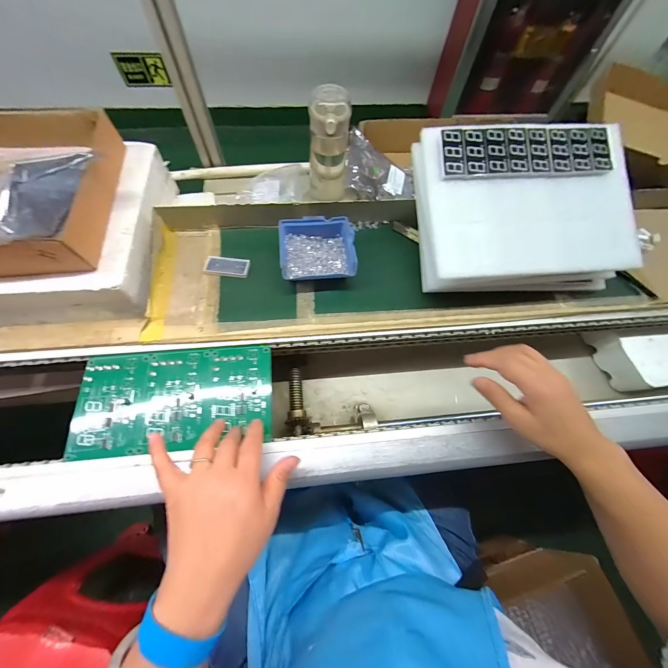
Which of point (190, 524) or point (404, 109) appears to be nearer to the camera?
point (190, 524)

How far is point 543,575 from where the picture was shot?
702 mm

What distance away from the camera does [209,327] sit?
38.2 centimetres

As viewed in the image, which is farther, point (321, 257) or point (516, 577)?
point (516, 577)

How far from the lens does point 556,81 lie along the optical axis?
1.869 meters

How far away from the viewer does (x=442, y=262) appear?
0.385 meters

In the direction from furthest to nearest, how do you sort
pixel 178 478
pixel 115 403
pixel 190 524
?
pixel 115 403, pixel 178 478, pixel 190 524

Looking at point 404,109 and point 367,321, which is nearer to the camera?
point 367,321

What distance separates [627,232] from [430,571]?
0.521 metres

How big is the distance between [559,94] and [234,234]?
2.585 metres

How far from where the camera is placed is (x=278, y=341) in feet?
1.279

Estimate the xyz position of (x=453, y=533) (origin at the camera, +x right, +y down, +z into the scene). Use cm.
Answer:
(19.2, 32.1, 46.6)

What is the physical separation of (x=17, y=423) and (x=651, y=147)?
1.650 m

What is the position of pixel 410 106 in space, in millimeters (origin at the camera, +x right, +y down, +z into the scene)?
(512, -1517, 1923)

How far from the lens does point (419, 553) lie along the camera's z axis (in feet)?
1.278

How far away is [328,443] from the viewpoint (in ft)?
1.084

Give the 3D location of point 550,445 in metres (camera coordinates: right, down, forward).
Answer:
(0.210, 0.108, 0.280)

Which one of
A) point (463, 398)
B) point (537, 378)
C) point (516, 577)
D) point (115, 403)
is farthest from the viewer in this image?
point (516, 577)

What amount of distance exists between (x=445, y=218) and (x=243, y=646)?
640 mm

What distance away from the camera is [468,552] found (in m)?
0.455

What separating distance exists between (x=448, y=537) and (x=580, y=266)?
44.3cm

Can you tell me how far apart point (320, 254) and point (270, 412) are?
235mm

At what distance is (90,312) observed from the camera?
0.413 m
